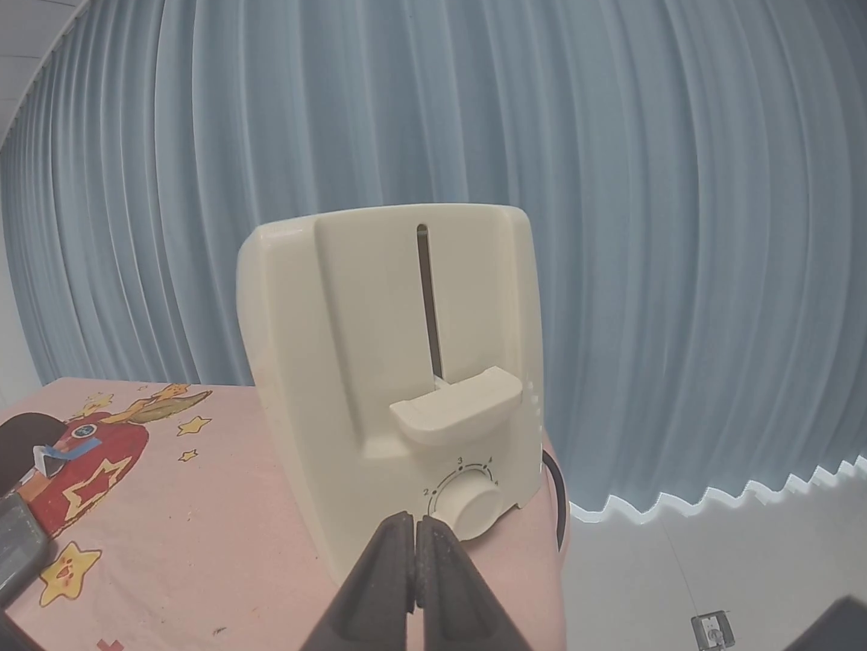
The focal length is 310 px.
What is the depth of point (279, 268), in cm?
8.6
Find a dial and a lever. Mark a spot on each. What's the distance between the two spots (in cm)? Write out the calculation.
Dial: pixel (469, 503), depth: about 12.0 cm
Lever: pixel (455, 407), depth: about 10.7 cm
Offset in the image plane: about 4.3 cm
Depth offset = 12.0 - 10.7 = 1.3 cm
Total distance = sqrt(offset in the image plane^2 + depth offset^2) = sqrt(4.3^2 + 1.3^2) = 4.5 cm
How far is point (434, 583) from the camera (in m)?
0.06
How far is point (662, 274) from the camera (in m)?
0.66
